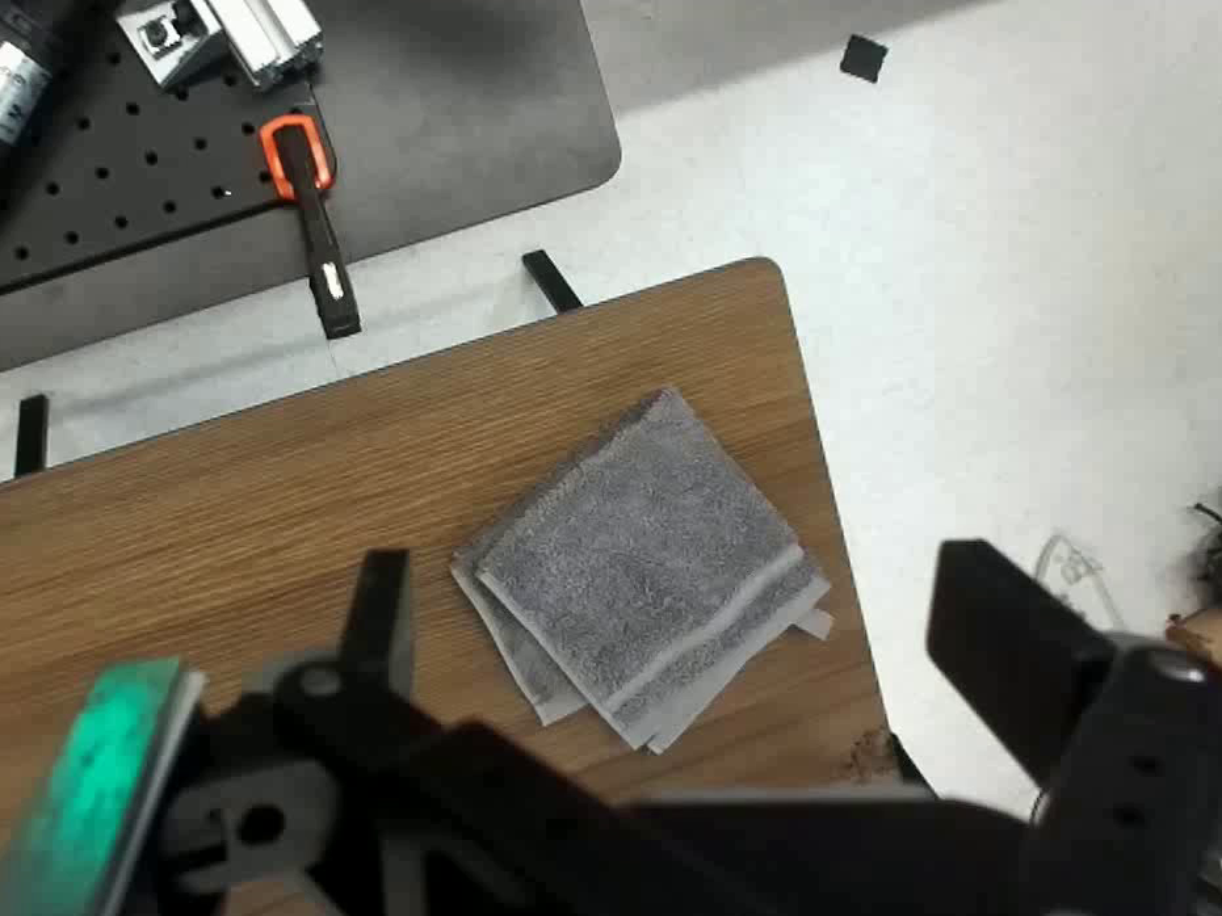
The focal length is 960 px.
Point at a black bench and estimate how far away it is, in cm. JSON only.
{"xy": [475, 158], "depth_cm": 53.8}
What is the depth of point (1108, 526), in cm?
141.1
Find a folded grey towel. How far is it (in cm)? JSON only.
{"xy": [647, 563], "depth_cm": 62.0}
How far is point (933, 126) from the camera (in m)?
1.287
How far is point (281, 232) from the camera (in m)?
0.525
